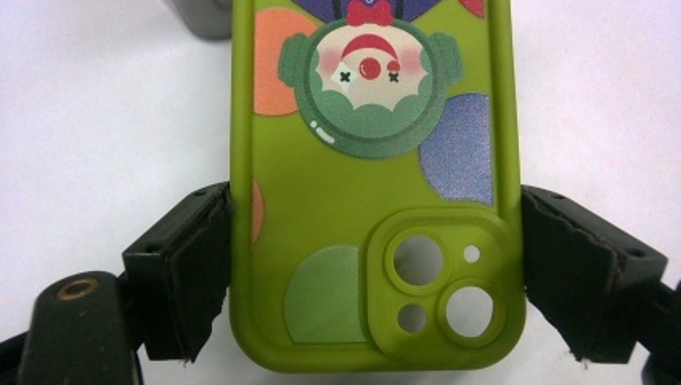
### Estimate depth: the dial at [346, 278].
I don't see any dial in this image.

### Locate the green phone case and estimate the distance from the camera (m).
[370, 199], 0.082 m

